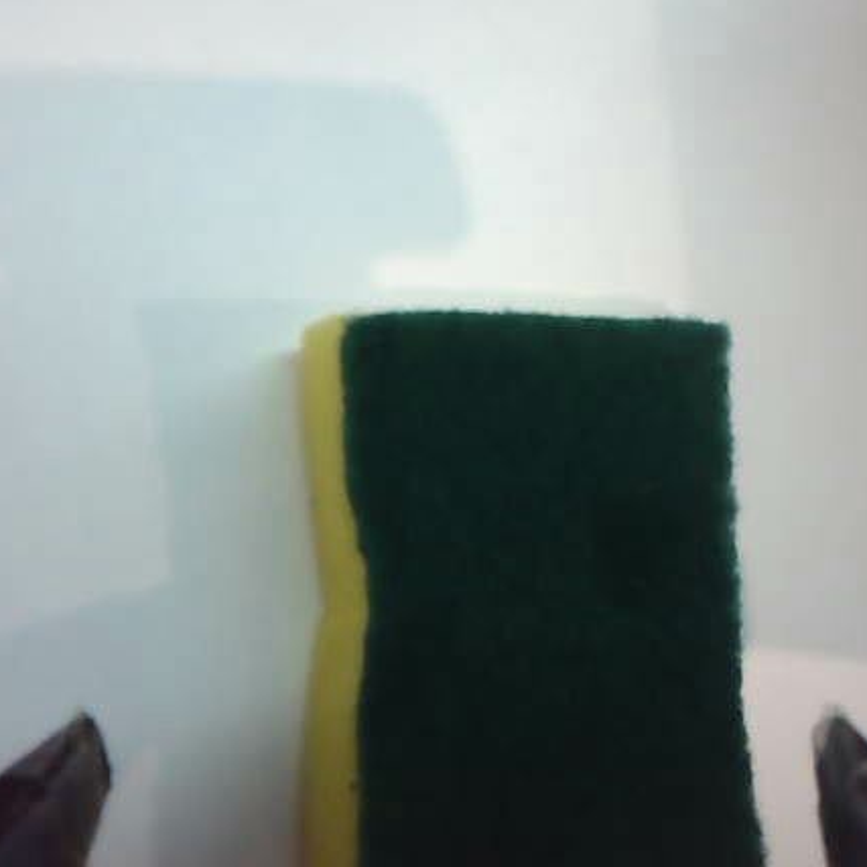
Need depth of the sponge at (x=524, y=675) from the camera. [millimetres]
about 142 mm

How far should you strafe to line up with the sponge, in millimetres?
5 mm right

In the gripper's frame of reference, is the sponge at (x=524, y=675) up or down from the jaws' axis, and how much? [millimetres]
29 mm down

